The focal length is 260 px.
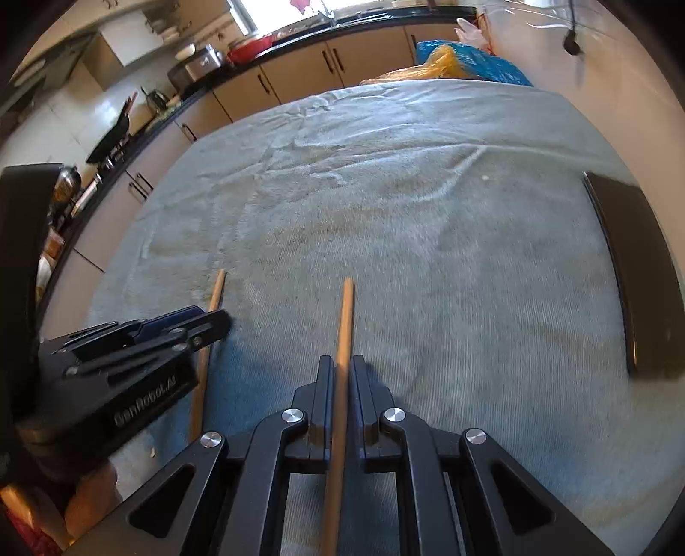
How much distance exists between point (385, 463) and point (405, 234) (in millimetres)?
128

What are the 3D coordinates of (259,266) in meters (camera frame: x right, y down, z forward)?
(-0.056, -0.021, 0.182)

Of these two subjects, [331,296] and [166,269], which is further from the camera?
[166,269]

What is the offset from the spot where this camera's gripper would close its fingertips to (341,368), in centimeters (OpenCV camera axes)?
(0.1, -0.1, -0.5)

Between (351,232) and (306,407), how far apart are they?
0.119 meters

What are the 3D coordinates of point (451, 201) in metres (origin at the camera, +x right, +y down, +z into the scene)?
(0.076, -0.063, 0.156)

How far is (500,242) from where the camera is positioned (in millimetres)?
132

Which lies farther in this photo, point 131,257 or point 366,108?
point 131,257

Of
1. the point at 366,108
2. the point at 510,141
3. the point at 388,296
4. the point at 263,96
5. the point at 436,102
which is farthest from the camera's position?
the point at 263,96

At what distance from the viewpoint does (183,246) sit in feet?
0.773

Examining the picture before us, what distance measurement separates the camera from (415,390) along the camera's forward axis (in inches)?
4.47

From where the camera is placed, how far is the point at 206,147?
379mm

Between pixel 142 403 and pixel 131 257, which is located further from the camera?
pixel 131 257

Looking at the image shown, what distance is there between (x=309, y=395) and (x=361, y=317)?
2.33 inches

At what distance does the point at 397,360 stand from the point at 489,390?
48mm

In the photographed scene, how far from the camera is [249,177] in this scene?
0.831 feet

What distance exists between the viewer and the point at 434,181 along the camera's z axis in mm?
169

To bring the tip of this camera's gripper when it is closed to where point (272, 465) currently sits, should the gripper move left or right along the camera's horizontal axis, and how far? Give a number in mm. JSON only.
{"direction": "left", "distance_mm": 18}

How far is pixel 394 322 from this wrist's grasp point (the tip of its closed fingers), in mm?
36

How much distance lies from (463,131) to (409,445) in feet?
0.823

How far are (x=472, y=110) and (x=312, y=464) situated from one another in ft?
1.058

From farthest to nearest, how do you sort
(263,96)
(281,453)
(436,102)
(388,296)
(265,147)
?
(263,96)
(265,147)
(436,102)
(388,296)
(281,453)

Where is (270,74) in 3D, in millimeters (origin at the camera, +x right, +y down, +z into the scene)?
(-346, -1143, 963)

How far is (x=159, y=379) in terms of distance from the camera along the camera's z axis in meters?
0.079

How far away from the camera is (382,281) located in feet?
0.478

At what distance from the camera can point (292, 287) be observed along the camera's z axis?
0.163 m

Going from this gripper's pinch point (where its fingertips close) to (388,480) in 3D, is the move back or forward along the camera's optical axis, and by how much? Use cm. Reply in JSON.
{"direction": "back", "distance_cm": 3.3}
